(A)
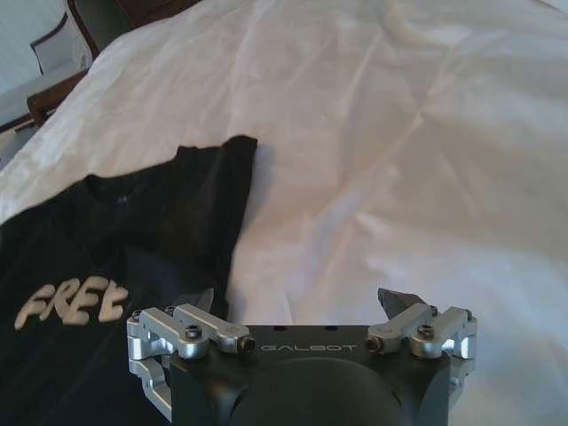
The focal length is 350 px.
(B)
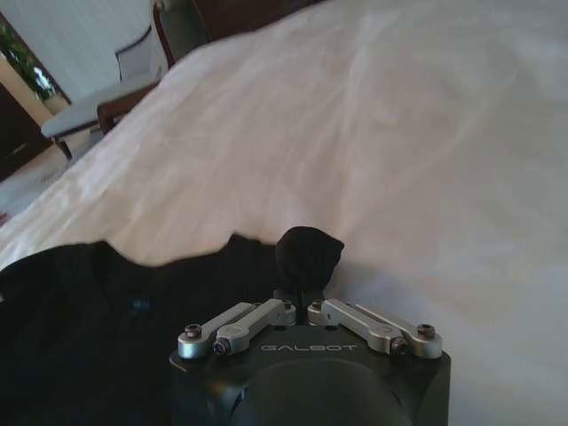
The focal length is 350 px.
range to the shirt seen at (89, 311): 31.5cm
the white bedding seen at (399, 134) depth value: 34.9cm
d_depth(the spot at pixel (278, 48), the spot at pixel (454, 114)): 46.8cm
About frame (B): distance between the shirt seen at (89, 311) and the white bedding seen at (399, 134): 34.2cm
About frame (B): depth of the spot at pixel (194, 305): 28.3cm
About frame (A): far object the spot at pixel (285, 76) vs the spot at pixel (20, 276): the spot at pixel (285, 76)
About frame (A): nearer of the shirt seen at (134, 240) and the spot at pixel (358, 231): the spot at pixel (358, 231)
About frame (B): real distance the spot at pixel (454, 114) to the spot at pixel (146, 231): 35.1cm
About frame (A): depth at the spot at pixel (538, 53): 34.3cm
